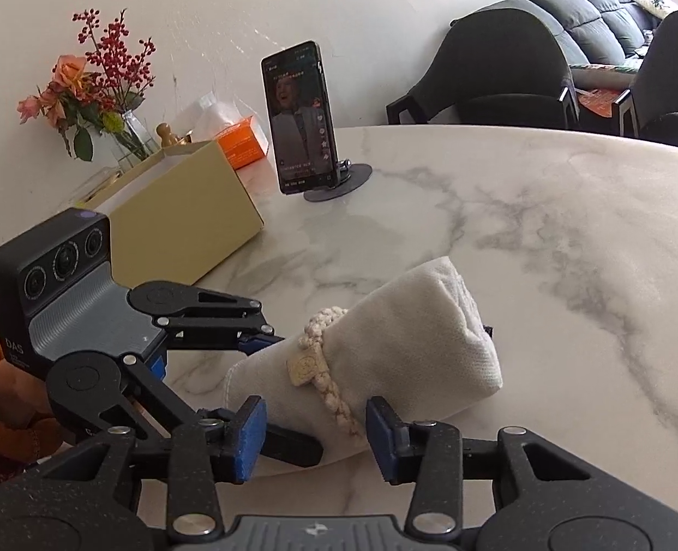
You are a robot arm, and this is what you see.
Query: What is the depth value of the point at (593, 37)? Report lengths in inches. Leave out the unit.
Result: 54.8
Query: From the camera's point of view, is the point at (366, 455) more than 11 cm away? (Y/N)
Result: Y
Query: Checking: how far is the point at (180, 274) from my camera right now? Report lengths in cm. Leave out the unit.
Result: 39.7
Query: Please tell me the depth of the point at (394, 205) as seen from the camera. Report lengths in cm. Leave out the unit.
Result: 38.5
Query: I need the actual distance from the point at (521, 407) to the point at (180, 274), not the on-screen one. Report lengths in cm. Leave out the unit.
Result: 34.0
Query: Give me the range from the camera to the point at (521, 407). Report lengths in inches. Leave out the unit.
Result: 7.0
